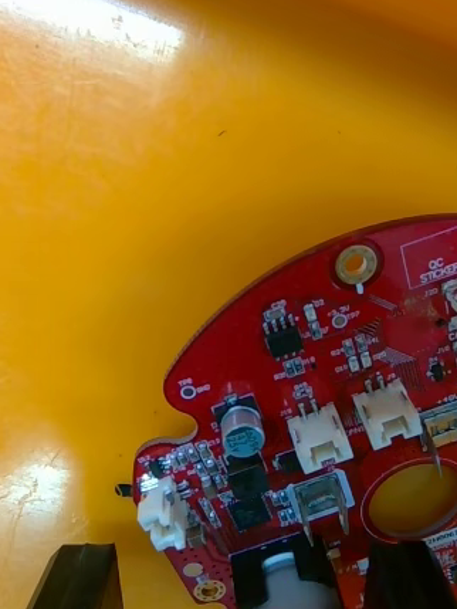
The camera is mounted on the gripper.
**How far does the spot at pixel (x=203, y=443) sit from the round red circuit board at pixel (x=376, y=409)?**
3 centimeters.

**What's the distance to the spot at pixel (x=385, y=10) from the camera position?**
8 centimeters.

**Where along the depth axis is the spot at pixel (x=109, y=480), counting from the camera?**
11 centimeters.

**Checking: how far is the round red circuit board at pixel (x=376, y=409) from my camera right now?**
8 centimeters.

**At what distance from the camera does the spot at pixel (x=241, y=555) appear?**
10 centimeters.

